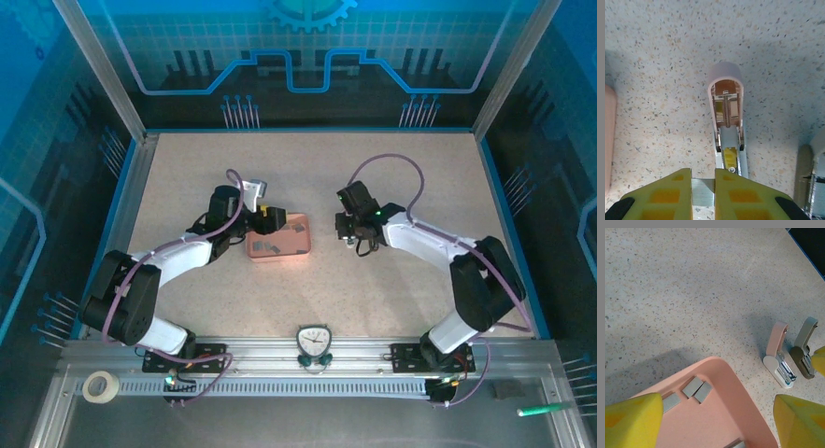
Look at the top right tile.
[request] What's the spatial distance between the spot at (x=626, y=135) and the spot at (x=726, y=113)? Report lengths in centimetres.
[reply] Around 10.8 centimetres.
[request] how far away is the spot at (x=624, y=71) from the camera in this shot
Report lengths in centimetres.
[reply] I'd estimate 18.2 centimetres.
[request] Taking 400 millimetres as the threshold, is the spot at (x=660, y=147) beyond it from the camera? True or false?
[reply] false
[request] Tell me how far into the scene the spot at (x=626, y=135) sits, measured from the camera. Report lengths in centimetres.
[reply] Somewhere near 17.5 centimetres.
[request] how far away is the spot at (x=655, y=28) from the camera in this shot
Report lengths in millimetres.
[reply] Approximately 184 millimetres.
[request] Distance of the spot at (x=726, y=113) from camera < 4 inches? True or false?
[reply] false
